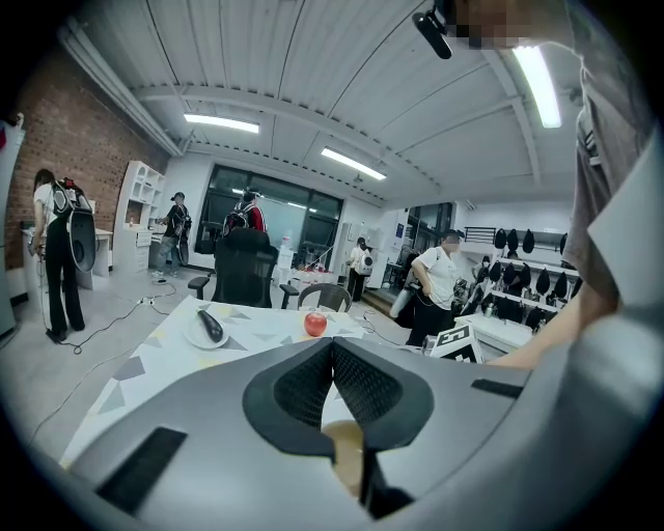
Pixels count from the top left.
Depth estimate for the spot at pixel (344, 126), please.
1.84 meters
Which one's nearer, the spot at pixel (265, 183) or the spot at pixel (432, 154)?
the spot at pixel (432, 154)
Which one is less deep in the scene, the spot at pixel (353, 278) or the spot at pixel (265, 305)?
the spot at pixel (265, 305)
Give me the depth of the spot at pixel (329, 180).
3.83 meters
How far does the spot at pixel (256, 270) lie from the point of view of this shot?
1.21 meters
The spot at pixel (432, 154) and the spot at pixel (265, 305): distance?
3.11 meters
